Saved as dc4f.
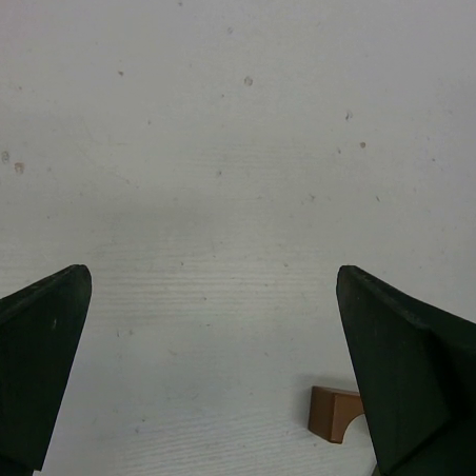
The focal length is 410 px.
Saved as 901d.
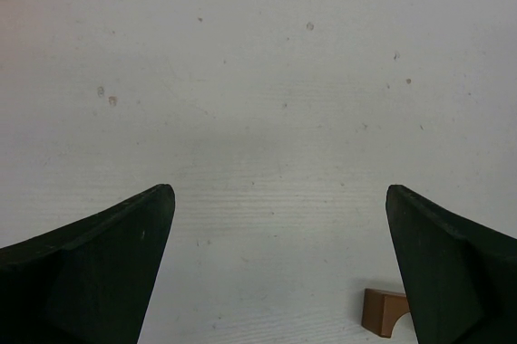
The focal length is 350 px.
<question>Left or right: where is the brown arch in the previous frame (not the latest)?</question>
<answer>right</answer>
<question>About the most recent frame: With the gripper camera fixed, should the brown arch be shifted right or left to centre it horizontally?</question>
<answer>left</answer>
